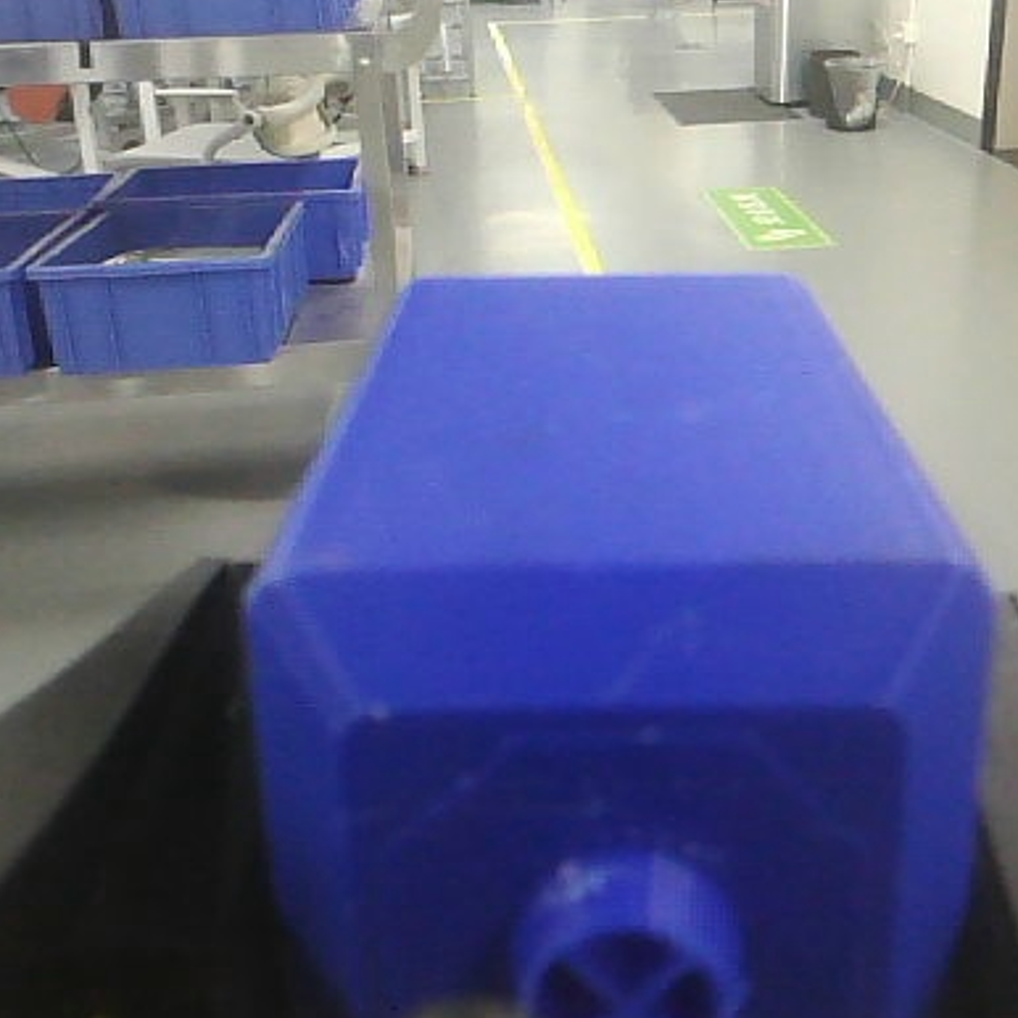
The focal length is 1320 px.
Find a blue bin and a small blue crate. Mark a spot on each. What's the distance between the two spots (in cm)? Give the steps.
Blue bin: at (621, 610), depth ~ 7.6 cm
Small blue crate: at (122, 315), depth ~ 192.8 cm
Gap across the image ~ 70.1 cm
Depth gap = 192.8 - 7.6 = 185.2 cm
Straight-line distance = sqrt(gap across the image**2 + depth gap**2) = sqrt(70.1**2 + 185.2**2) = 198.0 cm
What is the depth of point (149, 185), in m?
2.474
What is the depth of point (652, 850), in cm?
7.5
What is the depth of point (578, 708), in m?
0.072
